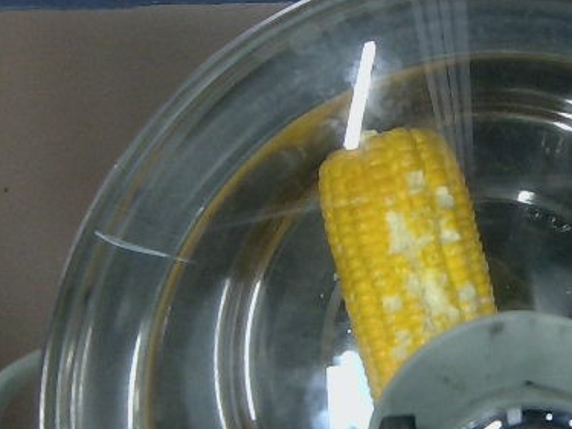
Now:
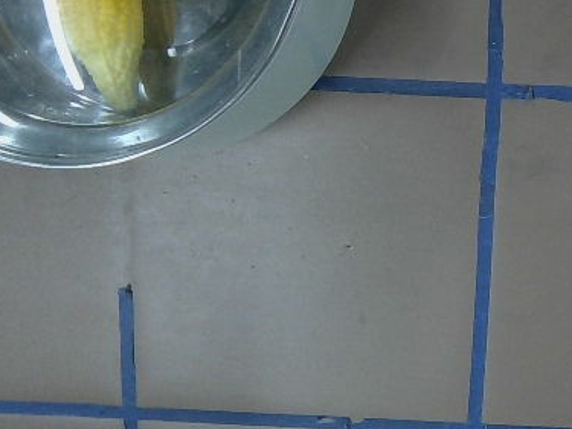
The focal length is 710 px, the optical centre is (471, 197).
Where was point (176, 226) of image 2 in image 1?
out of view
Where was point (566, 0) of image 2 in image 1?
out of view
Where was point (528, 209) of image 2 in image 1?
out of view
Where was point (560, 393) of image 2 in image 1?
out of view
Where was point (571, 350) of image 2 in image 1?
out of view
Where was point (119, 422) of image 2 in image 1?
out of view
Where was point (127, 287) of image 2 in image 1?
out of view
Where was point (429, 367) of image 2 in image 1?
out of view
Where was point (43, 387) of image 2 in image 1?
out of view
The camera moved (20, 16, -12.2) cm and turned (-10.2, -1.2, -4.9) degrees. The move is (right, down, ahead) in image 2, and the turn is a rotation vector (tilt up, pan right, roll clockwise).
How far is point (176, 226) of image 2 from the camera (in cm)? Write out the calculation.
Same point in image 1: out of view, so can't triangulate
Depth ≈ 48.1 cm
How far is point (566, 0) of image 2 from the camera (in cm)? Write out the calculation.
Same point in image 1: out of view, so can't triangulate
Depth ≈ 45.5 cm
